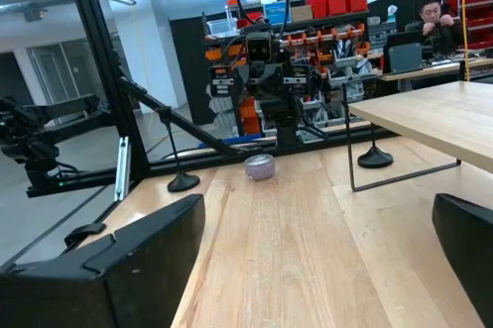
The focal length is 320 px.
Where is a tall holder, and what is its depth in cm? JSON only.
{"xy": [186, 180], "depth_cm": 67.9}
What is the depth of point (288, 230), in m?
0.455
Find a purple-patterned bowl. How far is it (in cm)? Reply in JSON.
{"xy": [259, 164], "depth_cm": 63.2}
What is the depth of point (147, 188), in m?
0.706
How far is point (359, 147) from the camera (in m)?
0.734
